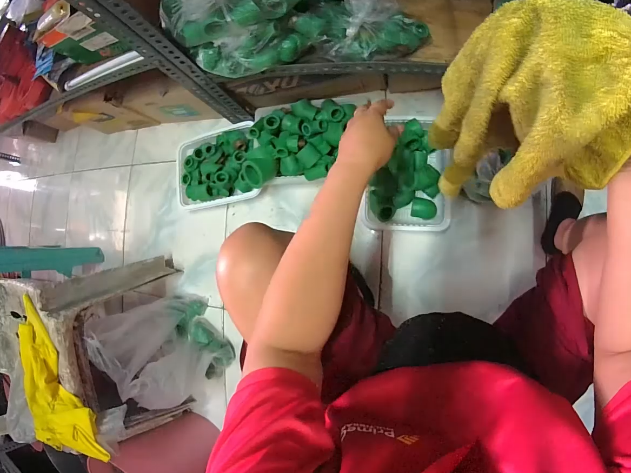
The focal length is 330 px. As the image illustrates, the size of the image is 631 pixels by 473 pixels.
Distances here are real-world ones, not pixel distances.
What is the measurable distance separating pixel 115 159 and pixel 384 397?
1.141m

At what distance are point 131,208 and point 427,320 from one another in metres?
0.991

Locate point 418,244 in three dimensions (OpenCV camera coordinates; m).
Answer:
(0.238, 0.020, 0.749)

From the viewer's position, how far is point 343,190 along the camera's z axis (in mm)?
330

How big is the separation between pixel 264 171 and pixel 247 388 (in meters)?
0.600

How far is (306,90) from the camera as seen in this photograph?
2.322 ft

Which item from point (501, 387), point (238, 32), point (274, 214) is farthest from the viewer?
point (274, 214)

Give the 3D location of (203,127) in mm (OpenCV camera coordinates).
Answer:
(-335, -317, 911)

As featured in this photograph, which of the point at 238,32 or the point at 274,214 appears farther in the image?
the point at 274,214

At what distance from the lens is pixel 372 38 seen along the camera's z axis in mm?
460

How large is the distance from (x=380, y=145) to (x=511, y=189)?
151 millimetres

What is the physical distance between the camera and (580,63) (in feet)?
0.452

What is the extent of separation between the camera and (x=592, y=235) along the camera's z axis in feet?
1.019

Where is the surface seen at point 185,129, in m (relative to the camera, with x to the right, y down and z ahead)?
(-0.409, -0.327, 0.943)

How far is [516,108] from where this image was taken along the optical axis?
20.7cm

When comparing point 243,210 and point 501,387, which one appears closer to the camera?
point 501,387

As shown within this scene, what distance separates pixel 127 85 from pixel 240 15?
1.604 feet

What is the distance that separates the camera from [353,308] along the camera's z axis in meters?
0.409

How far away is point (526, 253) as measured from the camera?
675mm

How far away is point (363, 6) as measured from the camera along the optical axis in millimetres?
430

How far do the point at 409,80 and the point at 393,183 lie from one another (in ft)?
0.842

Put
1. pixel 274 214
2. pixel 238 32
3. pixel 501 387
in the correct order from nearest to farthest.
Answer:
pixel 501 387
pixel 238 32
pixel 274 214
